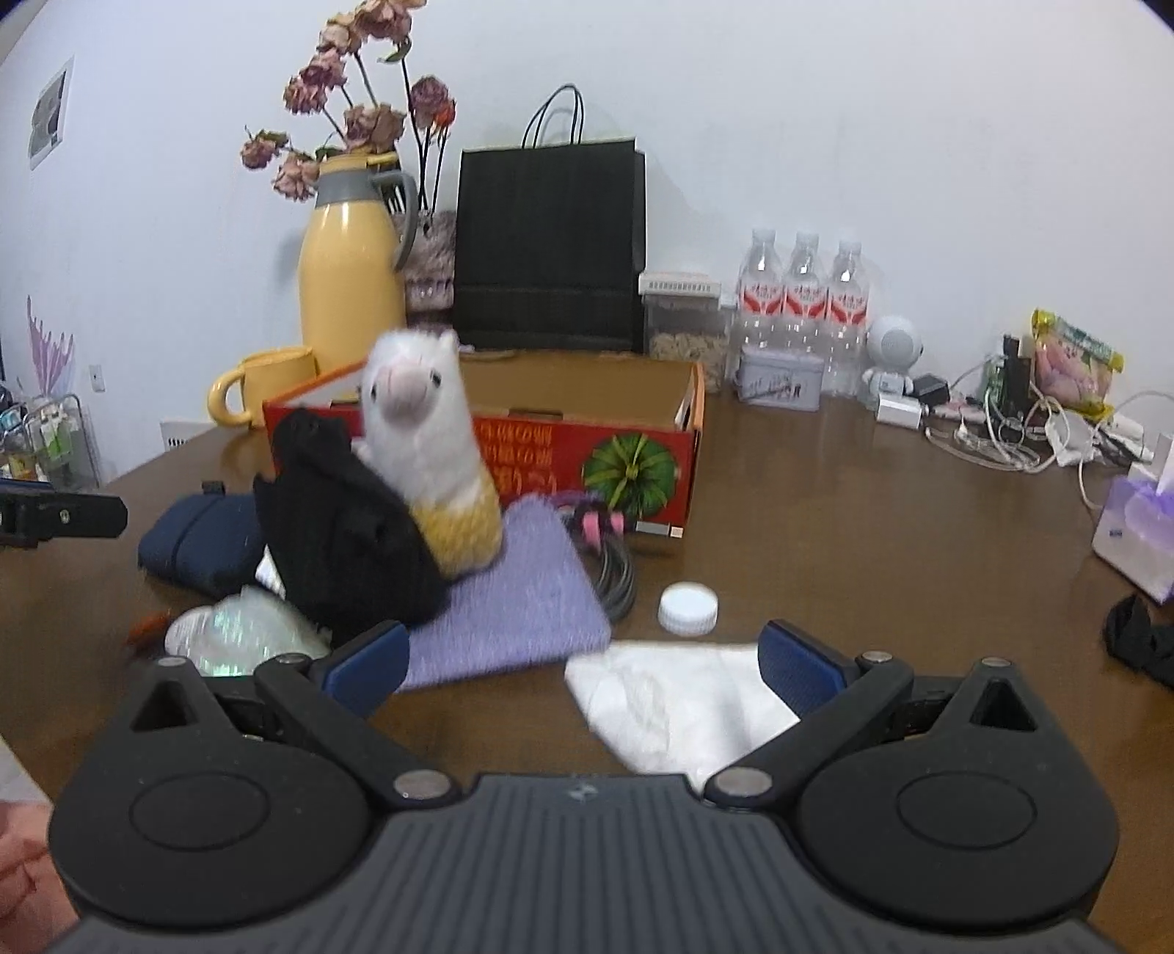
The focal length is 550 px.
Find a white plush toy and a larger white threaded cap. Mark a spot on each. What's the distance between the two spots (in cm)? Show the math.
White plush toy: pixel (422, 445), depth ≈ 22.5 cm
Larger white threaded cap: pixel (687, 610), depth ≈ 25.8 cm
Difference in the image plane ≈ 14.1 cm
Depth difference = 25.8 - 22.5 = 3.3 cm
Straight-line distance = √(difference in the image plane² + depth difference²) = √(14.1² + 3.3²) = 14.5 cm
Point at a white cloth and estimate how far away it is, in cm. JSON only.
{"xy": [670, 707], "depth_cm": 19.1}
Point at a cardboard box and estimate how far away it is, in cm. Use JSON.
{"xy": [609, 425], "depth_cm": 32.3}
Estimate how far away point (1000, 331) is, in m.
0.633
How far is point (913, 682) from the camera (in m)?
0.079
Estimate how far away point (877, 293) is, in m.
0.672
